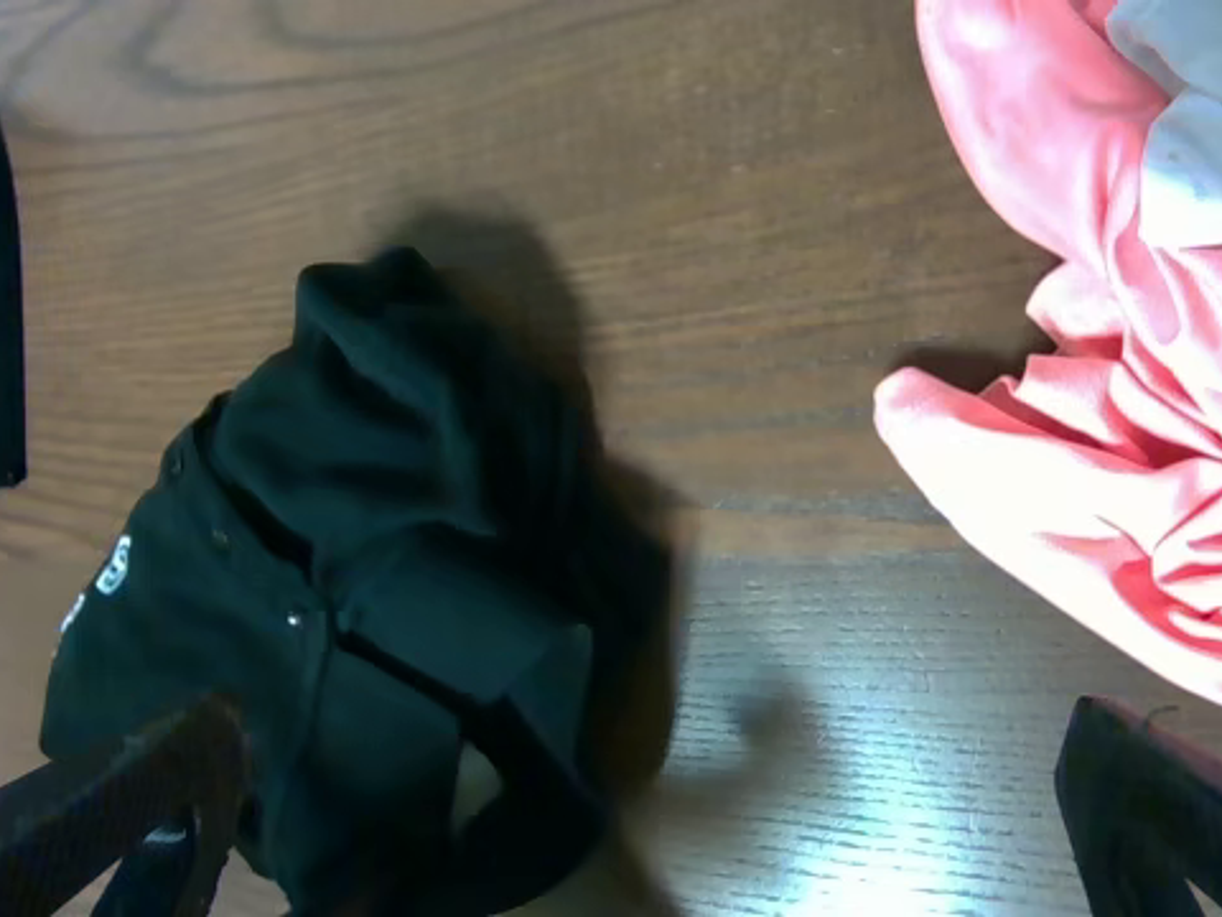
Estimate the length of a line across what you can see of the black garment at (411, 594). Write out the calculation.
Real size ~ 20.6 cm
Edge pixels: (249, 859), (544, 380)
Size in pixels = sqrt((544 - 249)**2 + (859 - 380)**2) = 563 px
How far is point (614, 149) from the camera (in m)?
0.297
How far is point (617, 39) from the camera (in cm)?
29.5
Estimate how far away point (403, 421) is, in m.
0.267
